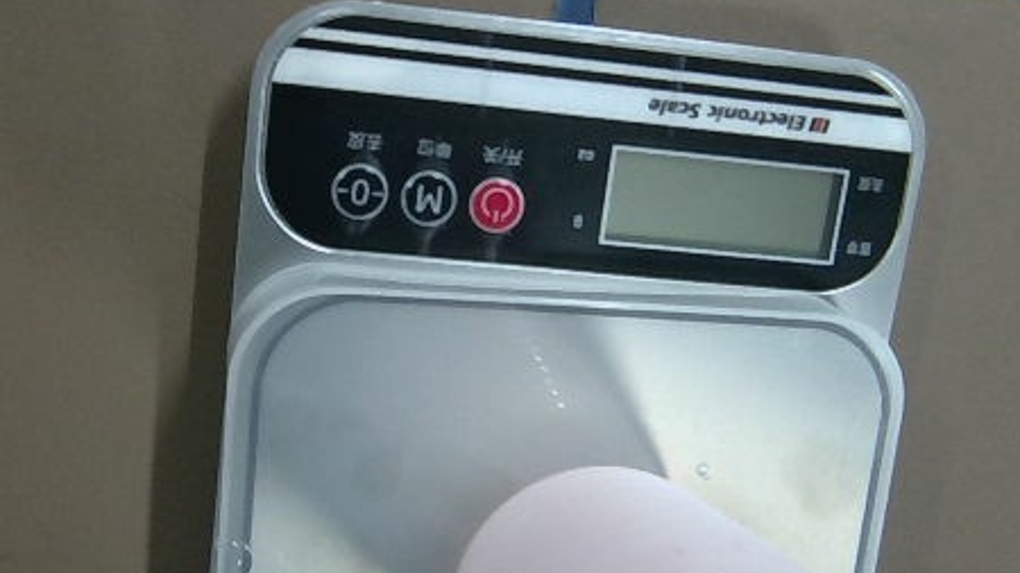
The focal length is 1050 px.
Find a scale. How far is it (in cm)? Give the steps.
Location: (542, 250)
Endpoints: (228, 390), (894, 444)
Size in pixels = sqrt((894 - 228)^2 + (444 - 390)^2) = 668 px
True size: about 14.2 cm
Distance = focal length * true size / size in pixels = 1050 * 14.2 / 668 = 22.3 cm
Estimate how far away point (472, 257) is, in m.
0.22
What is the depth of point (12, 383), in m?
0.23
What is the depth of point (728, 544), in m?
0.18
